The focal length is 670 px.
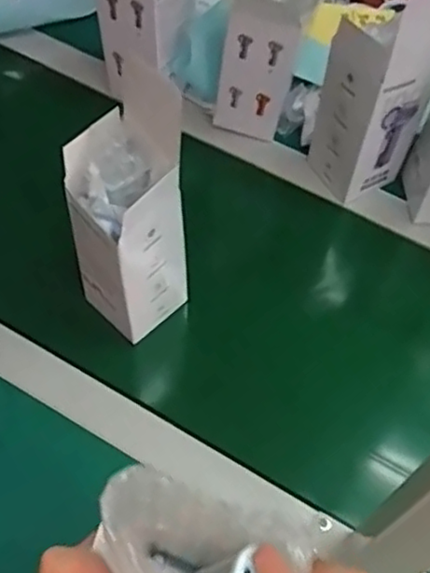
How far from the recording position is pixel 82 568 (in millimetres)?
326

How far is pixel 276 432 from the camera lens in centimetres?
77.5

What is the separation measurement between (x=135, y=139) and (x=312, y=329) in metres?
0.366

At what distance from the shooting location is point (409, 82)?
59.6 cm

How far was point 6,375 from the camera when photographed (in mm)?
598

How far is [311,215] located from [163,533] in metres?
0.525

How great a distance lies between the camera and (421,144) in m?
0.686

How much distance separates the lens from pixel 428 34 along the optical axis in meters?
0.557

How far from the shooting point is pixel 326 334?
78.1 centimetres

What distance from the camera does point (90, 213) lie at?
50.1 cm

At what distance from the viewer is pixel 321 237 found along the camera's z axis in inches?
30.71

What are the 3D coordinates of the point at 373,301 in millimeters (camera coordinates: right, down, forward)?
(182, 17, 762)

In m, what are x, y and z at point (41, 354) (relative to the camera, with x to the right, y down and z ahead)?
(-0.159, 0.063, 0.611)

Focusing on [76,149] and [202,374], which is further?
[202,374]

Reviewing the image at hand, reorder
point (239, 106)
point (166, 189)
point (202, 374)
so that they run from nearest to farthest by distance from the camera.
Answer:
1. point (166, 189)
2. point (239, 106)
3. point (202, 374)

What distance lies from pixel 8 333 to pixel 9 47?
1.315ft

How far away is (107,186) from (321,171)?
0.301 meters

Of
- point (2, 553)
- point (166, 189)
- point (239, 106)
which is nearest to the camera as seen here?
point (166, 189)

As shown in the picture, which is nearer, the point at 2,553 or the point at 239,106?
the point at 2,553

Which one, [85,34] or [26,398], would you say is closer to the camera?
[26,398]

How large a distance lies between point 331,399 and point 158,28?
44.4 centimetres

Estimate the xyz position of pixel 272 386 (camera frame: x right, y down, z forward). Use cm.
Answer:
(6.9, 11.9, 78.9)

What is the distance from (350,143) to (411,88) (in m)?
0.081
